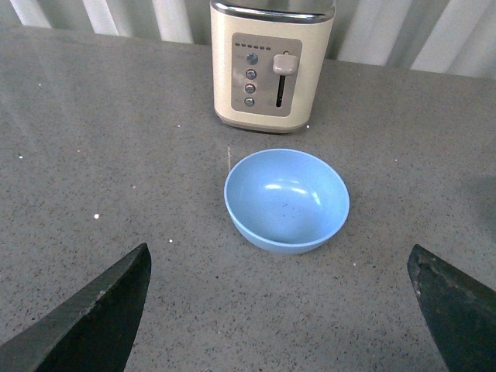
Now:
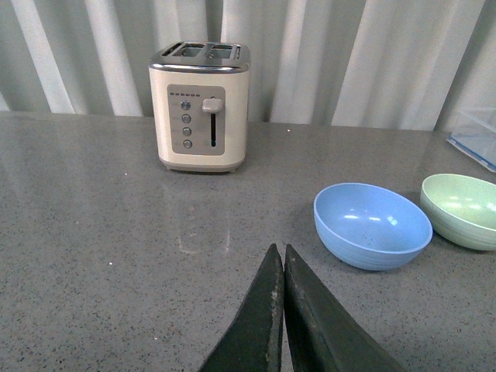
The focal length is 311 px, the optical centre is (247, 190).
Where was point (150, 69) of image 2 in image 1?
[213, 9]
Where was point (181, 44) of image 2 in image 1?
out of view
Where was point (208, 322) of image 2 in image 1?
[269, 322]
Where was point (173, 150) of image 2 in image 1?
[233, 107]
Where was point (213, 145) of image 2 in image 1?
[278, 105]
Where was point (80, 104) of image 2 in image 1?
[124, 23]
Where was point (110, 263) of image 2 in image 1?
[170, 242]
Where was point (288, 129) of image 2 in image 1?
[359, 73]
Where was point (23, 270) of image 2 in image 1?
[89, 241]
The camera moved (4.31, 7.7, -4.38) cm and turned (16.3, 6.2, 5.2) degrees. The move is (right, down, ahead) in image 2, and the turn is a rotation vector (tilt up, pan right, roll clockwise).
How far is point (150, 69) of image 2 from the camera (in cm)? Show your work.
Match in image 1: (213, 9)
Lens distortion: small
With the camera's turn undone = (213, 9) rotated by (-16.3, -6.2, -5.2) degrees = (173, 116)
Disparity in y = 116 - 69 = 47 px
Pixels from centre = 116 - 190 = -74 px
Depth = (focal length * move down - pixels from centre * move ahead) / disparity = (311 * 7.7 - (-74) * (-4.38)) / 47 = (2394.7 - 324.12) / 47 = 2070.58 / 47 = 44.1 cm
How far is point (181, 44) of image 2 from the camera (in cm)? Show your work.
Match in image 1: out of view, so can't triangulate
Estimated depth ~ 58.3 cm
